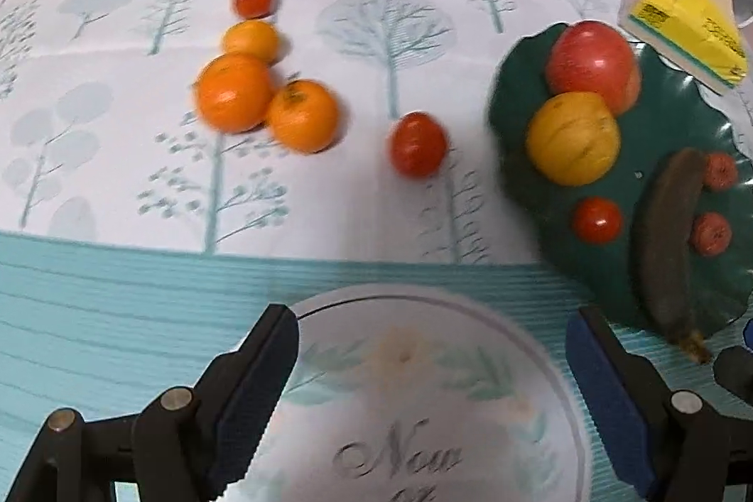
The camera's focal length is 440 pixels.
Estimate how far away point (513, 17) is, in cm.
33.1
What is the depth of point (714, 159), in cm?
28.0
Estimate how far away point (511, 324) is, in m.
0.221
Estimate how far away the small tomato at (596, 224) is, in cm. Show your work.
Real span: about 2.7 cm
Opposite edges: (592, 244), (603, 198)
Apparent span = sqrt((603 - 592)^2 + (244 - 198)^2) = 47 px
Depth = focal length * real span / apparent span = 440 * 2.7 / 47 = 25.3 cm
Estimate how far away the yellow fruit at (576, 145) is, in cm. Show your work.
Real span: about 5.2 cm
Opposite edges: (549, 99), (596, 180)
Apparent span = sqrt((596 - 549)^2 + (180 - 99)^2) = 94 px
Depth = focal length * real span / apparent span = 440 * 5.2 / 94 = 24.3 cm
